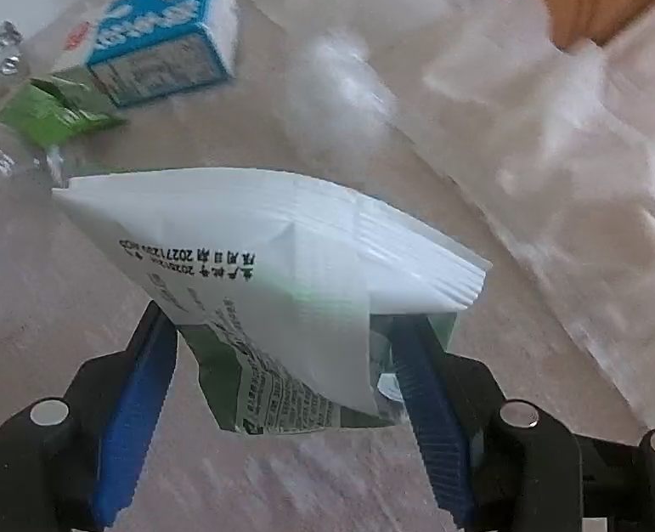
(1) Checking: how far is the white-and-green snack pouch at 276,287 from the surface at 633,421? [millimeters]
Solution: 151
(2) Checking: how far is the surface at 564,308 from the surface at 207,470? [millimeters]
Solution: 147
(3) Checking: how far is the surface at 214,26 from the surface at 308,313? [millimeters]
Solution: 223
